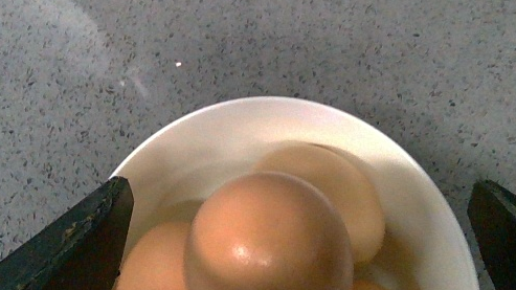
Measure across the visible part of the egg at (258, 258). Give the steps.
Real size: about 3.8 cm
Edges: (184, 258), (352, 258)
Apparent size = 352 - 184 = 168 px
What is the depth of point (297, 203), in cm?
8.9
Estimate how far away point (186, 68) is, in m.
0.214
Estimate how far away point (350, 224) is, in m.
0.128
